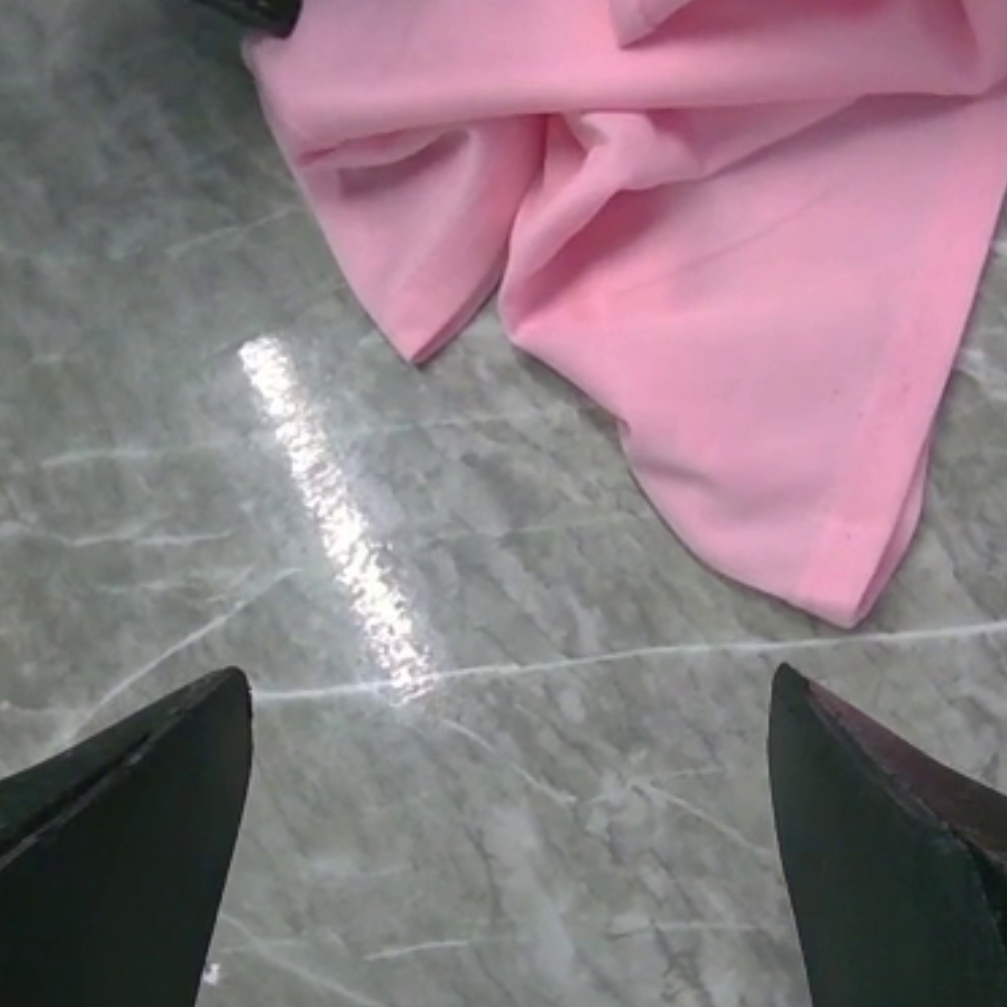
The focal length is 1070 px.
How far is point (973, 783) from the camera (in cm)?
9.9
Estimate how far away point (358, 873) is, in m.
0.308
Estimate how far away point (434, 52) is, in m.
0.300
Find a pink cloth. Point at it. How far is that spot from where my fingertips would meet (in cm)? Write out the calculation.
Where the fingertips would meet: at (502, 698), depth ≈ 14.9 cm
Pink cloth: at (721, 144), depth ≈ 30.5 cm
Forward = object depth - fingertip depth = 30.5 - 14.9 = 15.6 cm
Right of the fingertips ≈ 5.7 cm
Down from the fingertips ≈ -14.0 cm
Straight-line distance = sqrt(forward^2 + right^2 + down^2) = sqrt(15.6^2 + 5.7^2 + (-14.0)^2) = 21.7 cm
